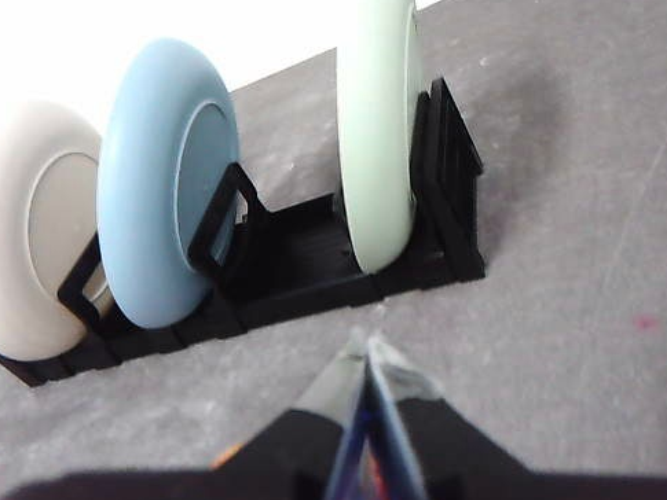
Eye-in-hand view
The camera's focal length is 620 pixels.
Depth ordering question: the point at column 641, row 375 in front of the point at column 268, row 22 relative to the camera? Reply YES or NO. Answer: YES
Say how far the point at column 641, row 375 is from the pale green plate at column 377, row 95. Answer: Around 178mm, point to point.
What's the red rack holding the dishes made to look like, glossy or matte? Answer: The rack is black, not red.
Depth of the point at column 616, row 375 from the viewer? Answer: Approximately 287mm.
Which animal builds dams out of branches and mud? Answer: The beaver
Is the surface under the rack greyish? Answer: Yes, the surface under the rack is grey.
The point at column 151, row 327 and the pale green plate at column 377, row 95: which is further from the camera? Answer: The point at column 151, row 327 is deeper.
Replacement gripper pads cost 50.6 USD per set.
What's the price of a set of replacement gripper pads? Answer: 50.6 USD per set
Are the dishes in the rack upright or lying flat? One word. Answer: Upright
